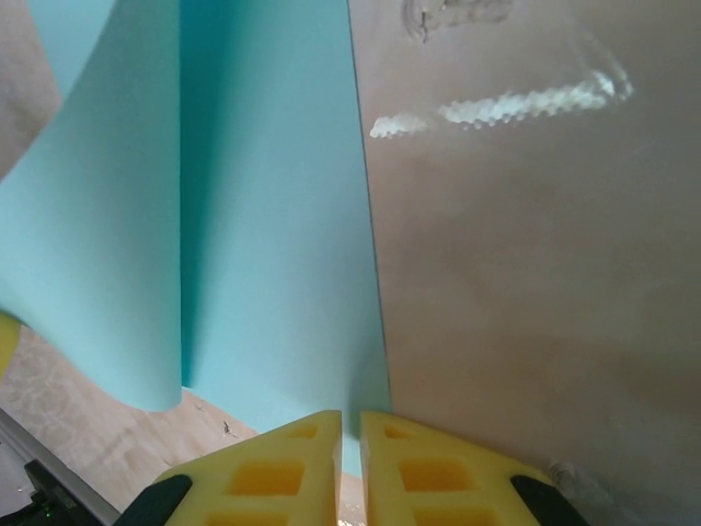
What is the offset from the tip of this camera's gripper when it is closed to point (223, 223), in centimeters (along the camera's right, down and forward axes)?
(-2.9, -4.5, 0.2)

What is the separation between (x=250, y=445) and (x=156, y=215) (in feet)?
0.162

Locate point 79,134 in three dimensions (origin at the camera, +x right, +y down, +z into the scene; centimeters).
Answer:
(-4.6, -2.3, 7.2)

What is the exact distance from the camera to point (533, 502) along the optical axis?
0.186 ft

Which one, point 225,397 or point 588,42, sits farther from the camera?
point 225,397

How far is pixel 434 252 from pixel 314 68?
0.114 ft

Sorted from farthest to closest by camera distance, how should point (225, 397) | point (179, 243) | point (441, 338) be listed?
1. point (225, 397)
2. point (179, 243)
3. point (441, 338)

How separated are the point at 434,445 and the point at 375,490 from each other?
16 mm

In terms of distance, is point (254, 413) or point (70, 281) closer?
point (70, 281)

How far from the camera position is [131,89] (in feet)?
0.234

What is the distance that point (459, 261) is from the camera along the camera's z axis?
0.213ft

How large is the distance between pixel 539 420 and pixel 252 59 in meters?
0.076

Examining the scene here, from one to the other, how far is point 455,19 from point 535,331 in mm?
43

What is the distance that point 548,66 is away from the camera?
0.162ft

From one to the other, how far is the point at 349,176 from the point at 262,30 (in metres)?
0.028

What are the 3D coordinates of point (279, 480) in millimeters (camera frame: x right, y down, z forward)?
(-12, 35, 71)

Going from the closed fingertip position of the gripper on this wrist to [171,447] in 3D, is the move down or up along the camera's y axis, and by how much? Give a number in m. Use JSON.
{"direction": "down", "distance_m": 0.037}

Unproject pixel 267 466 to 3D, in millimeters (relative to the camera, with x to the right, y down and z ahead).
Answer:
(-14, 32, 70)

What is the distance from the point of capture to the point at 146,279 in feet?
0.315

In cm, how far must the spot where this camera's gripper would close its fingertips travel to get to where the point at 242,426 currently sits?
4.9

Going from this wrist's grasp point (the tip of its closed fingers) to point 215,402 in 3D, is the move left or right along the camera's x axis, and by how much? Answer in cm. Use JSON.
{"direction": "left", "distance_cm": 4.2}

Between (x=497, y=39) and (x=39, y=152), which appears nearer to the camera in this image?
(x=497, y=39)

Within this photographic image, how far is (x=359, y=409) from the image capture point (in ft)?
0.297

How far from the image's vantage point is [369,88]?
0.210 feet

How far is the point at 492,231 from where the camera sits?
6.0 centimetres

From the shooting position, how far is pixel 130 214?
0.276 ft

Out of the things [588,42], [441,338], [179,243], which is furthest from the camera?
[179,243]
